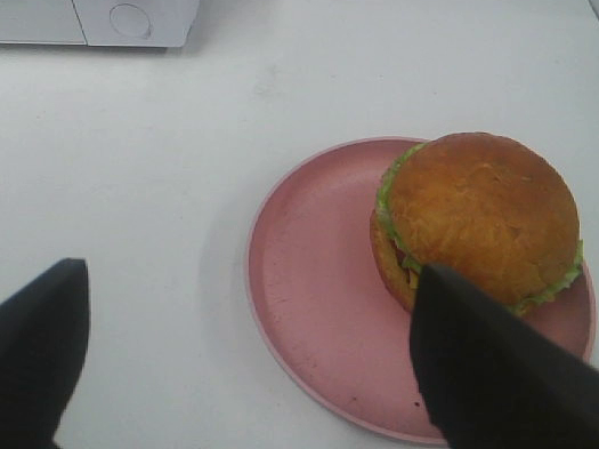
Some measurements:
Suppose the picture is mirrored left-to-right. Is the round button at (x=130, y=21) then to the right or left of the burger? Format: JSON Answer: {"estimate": "right"}
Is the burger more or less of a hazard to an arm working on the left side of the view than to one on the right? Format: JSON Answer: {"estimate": "less"}
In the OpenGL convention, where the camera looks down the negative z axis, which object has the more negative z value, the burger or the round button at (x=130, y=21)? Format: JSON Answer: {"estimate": "the round button"}
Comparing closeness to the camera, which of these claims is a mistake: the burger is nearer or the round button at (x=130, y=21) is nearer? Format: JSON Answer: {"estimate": "the round button is nearer"}
